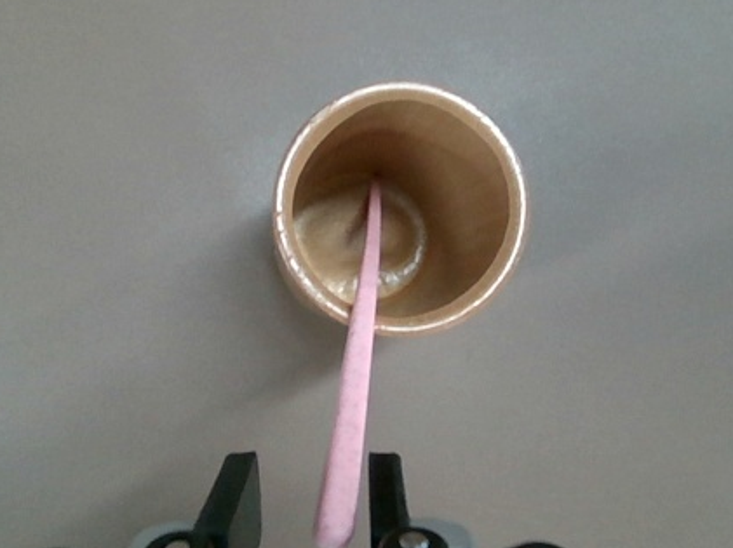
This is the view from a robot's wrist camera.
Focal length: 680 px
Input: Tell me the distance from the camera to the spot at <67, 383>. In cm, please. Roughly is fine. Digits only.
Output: 31
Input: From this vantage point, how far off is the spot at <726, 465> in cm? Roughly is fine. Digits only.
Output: 34
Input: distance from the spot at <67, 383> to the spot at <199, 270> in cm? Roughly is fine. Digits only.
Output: 8
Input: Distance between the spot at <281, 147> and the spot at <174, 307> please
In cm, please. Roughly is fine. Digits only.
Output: 9
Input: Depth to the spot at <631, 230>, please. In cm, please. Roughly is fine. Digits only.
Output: 34
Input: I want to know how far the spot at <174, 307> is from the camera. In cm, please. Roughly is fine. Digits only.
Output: 31
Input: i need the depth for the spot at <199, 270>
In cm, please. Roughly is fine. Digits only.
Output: 31
